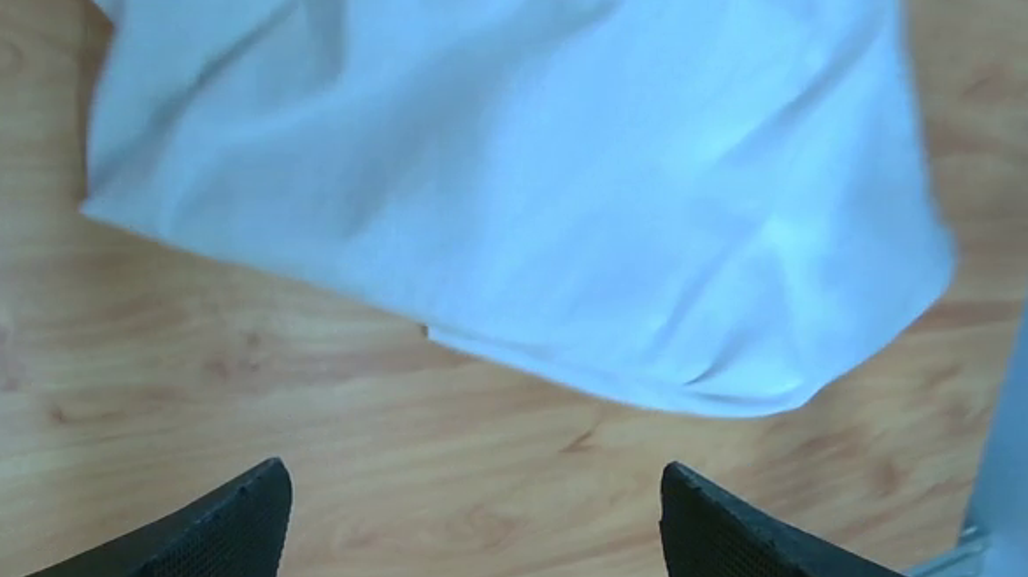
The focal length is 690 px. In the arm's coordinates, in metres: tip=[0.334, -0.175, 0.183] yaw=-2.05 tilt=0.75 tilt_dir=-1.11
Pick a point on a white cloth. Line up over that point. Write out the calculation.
White cloth: at (635, 179)
Going straight down, the gripper lands at: (281, 336)
Error right in the picture ≈ 0.182 m
Error up in the picture ≈ 0.068 m
Picture right, in the arm's axes = (cos(yaw), sin(yaw)) = (cos(-2.05), sin(-2.05)) = (-0.461, -0.887)
Picture up, in the arm's axes = (-sin(yaw), cos(yaw)) = (0.887, -0.461)
Move = error right · picture right + error up · picture up = 0.182 · (-0.461, -0.887) + 0.068 · (0.887, -0.461) = (-0.024, -0.193) m
New position = tip + move = (0.334, -0.175) + (-0.024, -0.193) = (0.310, -0.368) m
Length of the move = √((-0.024)² + (-0.193)²) = 0.194 m
Lined up to begin with (within 0.02 m)? 0.194 ≥ 0.02, so no
